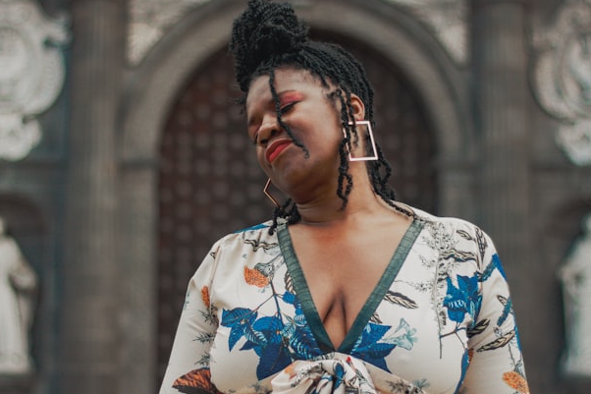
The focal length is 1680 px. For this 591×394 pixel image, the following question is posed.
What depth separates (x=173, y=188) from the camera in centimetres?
1821

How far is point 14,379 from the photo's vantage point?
17287mm

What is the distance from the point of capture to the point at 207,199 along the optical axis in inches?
715

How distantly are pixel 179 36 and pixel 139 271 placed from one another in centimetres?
256

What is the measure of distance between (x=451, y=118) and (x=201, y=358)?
48.1 ft

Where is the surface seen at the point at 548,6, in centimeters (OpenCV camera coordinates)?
(275, -207, 1834)

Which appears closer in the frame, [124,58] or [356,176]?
[356,176]

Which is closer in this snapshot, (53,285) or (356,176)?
(356,176)

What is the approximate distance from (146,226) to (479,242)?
14.2m

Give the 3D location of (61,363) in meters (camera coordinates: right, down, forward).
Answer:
(-2.42, 1.71, 17.31)

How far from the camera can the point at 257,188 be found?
18105 mm

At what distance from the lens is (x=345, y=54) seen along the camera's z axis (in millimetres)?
3620

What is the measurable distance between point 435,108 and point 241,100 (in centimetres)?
1448

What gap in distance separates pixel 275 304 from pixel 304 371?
0.18 meters

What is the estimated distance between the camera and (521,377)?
359 centimetres

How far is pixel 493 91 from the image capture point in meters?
17.9

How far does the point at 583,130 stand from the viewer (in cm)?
1818

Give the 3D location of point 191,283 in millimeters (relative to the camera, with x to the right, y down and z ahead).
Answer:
(-223, 186, 3625)

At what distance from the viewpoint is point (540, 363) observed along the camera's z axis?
57.3ft

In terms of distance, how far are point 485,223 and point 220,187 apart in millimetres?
2890

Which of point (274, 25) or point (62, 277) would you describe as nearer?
point (274, 25)
